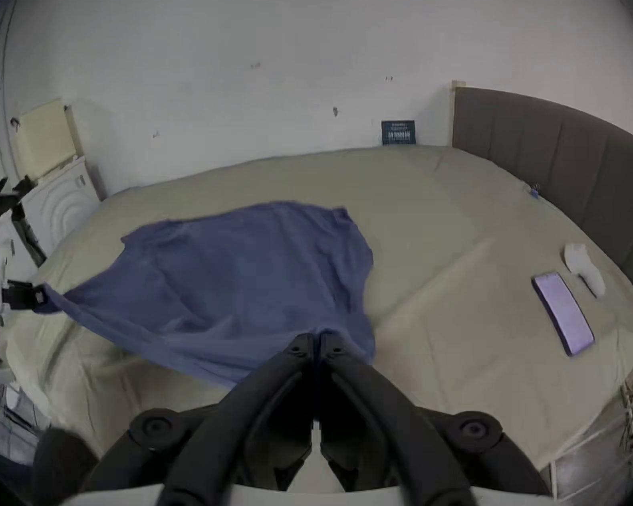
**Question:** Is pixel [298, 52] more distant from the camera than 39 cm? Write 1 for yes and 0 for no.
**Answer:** 1

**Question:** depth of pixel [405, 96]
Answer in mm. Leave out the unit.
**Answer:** 855

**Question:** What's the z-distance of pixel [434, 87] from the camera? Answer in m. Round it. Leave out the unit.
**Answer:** 0.80

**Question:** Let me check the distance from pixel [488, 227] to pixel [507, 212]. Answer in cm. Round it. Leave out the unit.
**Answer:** 10

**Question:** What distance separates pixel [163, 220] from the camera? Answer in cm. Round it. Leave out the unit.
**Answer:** 62

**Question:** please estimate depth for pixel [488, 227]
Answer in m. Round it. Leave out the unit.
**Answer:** 0.39

